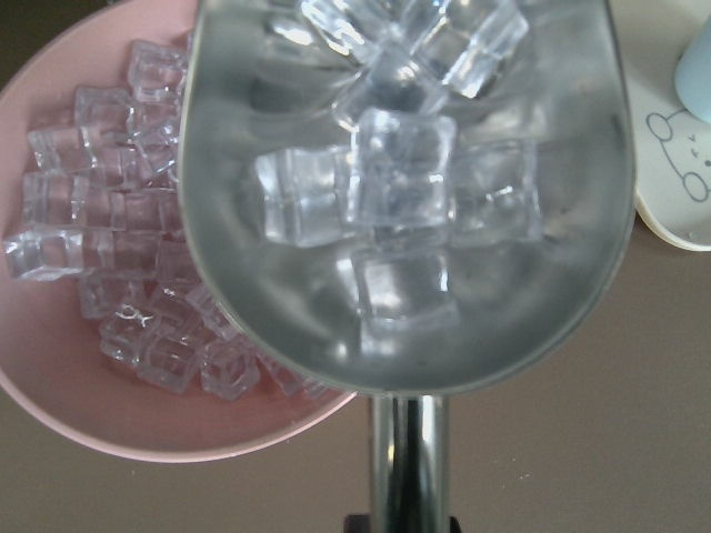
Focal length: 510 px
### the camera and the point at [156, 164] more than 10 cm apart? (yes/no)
yes

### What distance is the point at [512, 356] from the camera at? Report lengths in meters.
0.122 m

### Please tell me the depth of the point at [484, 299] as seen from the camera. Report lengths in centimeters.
12.6 cm

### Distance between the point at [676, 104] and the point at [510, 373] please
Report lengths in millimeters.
269 mm

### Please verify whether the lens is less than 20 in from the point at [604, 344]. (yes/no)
yes

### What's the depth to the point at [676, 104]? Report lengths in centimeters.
30.7 cm

